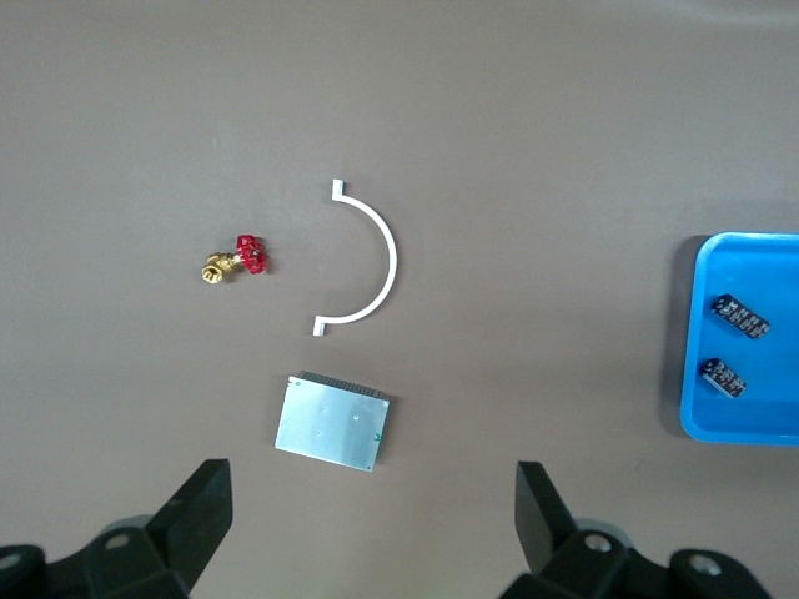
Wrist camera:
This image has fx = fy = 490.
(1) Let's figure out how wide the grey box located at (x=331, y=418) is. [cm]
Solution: About 12.9cm, judging by the image.
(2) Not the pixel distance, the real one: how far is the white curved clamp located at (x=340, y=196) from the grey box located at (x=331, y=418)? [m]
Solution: Roughly 0.279m.
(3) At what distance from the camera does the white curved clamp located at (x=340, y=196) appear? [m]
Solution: Estimated at 0.598m.
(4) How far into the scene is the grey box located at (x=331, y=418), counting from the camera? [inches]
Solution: I'd estimate 24.2in.
